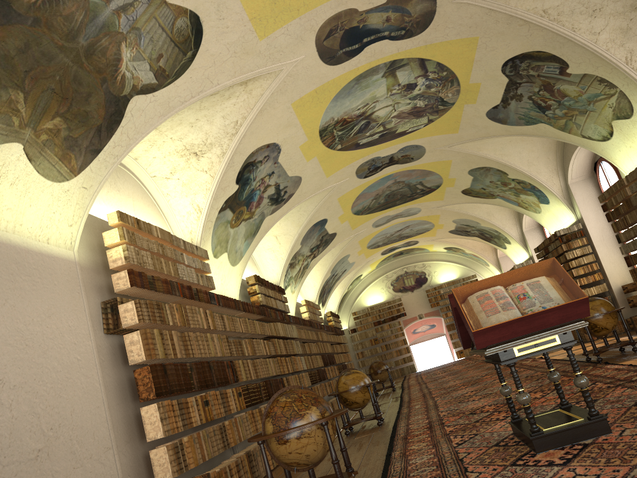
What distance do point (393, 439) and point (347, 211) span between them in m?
12.9

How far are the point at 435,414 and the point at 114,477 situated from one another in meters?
6.64

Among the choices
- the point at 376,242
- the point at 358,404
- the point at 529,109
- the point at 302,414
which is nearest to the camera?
the point at 302,414

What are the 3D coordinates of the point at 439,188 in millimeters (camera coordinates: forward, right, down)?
(22515, 4939, -2520)

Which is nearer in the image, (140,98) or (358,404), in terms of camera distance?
(140,98)

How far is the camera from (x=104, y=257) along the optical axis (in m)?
9.12

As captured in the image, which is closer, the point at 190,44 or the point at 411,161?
the point at 190,44

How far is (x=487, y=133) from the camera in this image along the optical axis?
54.8ft

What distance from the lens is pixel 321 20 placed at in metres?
9.94

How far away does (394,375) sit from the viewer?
34.9 m

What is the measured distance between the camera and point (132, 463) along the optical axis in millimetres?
7981

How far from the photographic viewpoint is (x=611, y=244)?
18.5 metres

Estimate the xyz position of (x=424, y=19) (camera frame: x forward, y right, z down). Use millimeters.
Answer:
(10860, 2088, -4535)

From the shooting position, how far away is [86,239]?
8.74 metres

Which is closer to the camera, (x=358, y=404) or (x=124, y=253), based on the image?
(x=124, y=253)

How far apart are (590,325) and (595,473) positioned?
859 centimetres

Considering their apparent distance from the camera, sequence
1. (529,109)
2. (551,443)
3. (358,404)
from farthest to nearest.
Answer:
(529,109) > (358,404) > (551,443)

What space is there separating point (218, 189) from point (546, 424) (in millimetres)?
8541

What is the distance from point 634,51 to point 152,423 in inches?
457

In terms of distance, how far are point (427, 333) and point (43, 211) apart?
33.7 meters

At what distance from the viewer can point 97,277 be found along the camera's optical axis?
8.70 m

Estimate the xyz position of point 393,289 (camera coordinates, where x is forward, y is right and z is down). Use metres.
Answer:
(37.10, 5.04, 2.67)

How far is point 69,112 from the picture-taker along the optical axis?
7.41 metres
